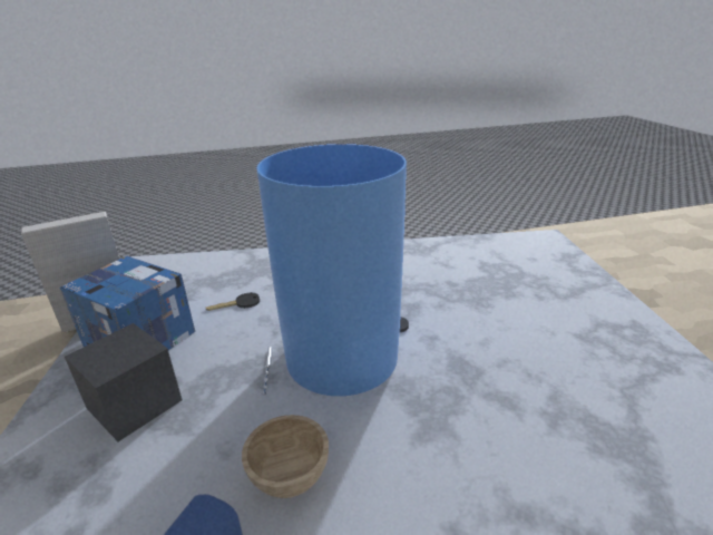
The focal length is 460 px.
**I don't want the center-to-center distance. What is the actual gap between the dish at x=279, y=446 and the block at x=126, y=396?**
8.1 centimetres

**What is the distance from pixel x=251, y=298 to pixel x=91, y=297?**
14.1 centimetres

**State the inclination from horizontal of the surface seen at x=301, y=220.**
90°

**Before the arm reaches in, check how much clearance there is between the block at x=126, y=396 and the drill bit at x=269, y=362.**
5.8 centimetres

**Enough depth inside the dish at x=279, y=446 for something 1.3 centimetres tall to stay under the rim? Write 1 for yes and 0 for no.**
1

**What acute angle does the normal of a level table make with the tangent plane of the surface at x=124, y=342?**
90°

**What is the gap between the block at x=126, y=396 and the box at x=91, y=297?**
0.6 centimetres

